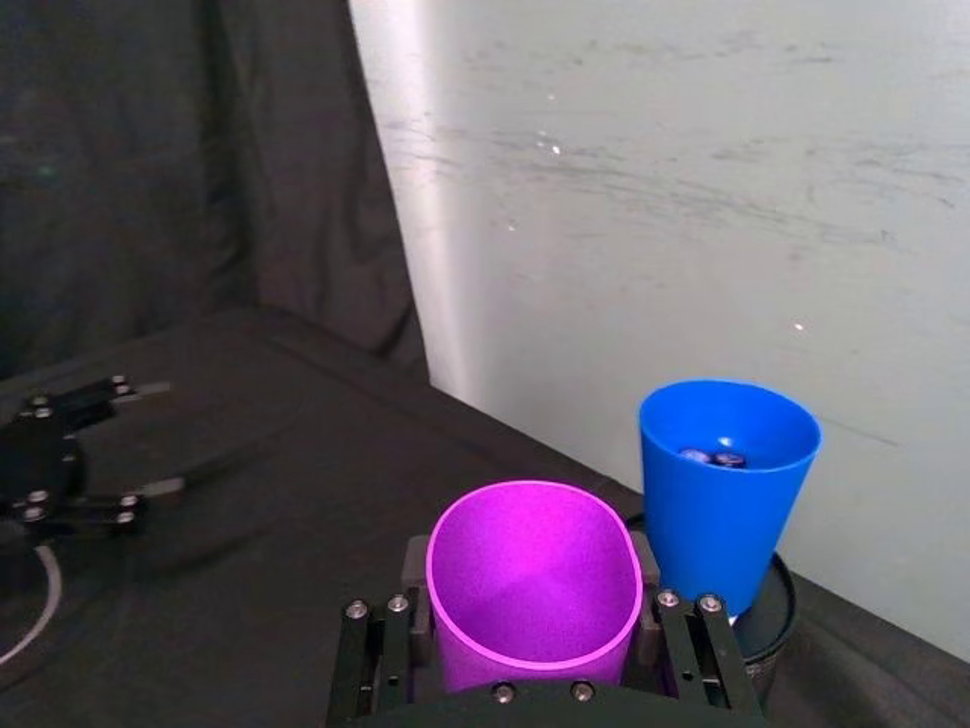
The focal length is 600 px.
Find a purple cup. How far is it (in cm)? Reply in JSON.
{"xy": [534, 567], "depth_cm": 17.4}
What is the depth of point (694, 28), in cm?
55.4
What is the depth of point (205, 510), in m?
0.455
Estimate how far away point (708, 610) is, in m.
0.138
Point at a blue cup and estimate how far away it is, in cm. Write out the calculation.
Position in the image: (716, 519)
Opposite edges: (642, 457), (786, 518)
Apparent size = sqrt((786 - 642)^2 + (518 - 457)^2) = 156 px
Physical size: about 5.2 cm
Distance = focal length * physical size / apparent size = 600 * 5.2 / 156 = 20.0 cm
